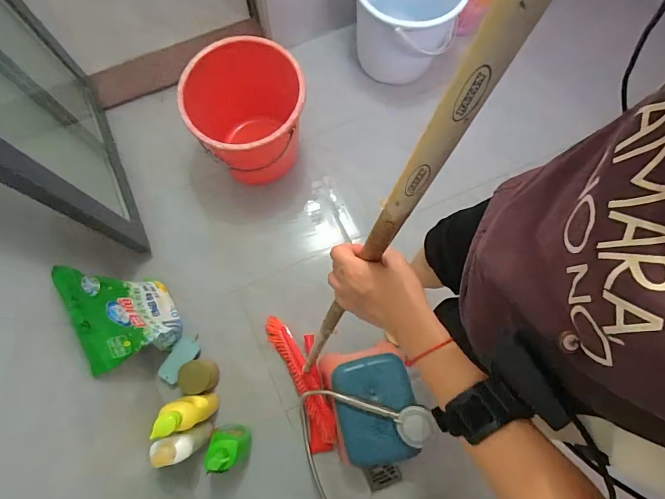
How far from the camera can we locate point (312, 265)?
4.177ft

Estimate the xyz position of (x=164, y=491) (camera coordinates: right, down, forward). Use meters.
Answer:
(-0.443, 0.639, 0.966)

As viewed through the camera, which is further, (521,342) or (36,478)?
(36,478)

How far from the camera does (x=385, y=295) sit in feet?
1.194

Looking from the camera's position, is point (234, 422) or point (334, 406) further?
point (234, 422)

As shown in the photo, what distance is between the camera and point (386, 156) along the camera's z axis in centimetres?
144.7

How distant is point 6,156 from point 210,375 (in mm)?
717

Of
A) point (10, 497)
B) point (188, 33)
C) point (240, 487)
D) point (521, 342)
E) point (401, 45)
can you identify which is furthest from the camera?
point (188, 33)

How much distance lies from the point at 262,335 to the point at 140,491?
50.1 cm

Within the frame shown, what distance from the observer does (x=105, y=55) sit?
4.914 feet

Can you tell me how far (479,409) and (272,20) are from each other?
1644 mm

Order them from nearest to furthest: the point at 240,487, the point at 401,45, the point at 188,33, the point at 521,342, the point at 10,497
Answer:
the point at 521,342 → the point at 10,497 → the point at 240,487 → the point at 401,45 → the point at 188,33

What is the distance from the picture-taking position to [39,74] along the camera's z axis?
1.121m

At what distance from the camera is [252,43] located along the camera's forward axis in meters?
1.083

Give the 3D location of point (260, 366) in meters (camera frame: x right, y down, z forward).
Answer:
(-0.223, 0.364, 1.152)

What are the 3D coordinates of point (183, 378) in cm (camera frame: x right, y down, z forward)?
(-42.0, 36.4, 104.1)

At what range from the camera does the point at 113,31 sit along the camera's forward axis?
144.0 cm

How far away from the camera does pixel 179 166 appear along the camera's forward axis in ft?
4.371

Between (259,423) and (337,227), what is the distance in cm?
71.9

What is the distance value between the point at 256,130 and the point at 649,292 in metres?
1.344

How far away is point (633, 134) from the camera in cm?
20.3

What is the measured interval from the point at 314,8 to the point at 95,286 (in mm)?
1310

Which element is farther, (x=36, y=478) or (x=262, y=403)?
(x=262, y=403)
